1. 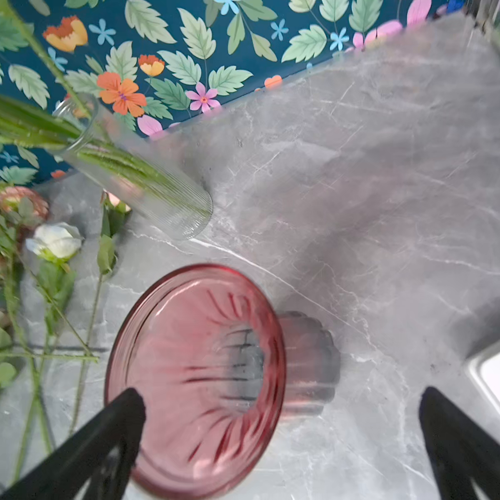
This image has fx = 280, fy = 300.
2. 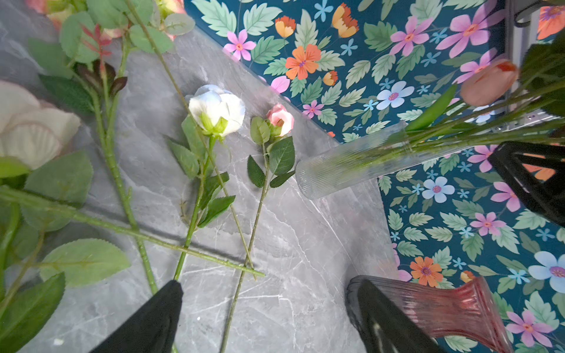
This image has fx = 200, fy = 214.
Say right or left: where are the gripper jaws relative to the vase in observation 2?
Left.
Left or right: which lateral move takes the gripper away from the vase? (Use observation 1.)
Right.
